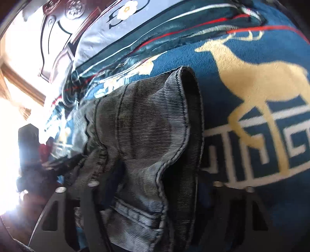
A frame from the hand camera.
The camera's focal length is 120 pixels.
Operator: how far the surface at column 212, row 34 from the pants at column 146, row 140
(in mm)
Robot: 223 millimetres
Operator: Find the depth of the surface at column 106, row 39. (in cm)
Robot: 29.2 centimetres
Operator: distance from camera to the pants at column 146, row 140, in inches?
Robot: 4.1 inches
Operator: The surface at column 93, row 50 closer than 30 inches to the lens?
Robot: yes
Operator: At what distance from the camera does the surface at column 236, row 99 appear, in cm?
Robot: 10.0 centimetres
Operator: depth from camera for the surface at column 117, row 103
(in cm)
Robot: 11.7 centimetres
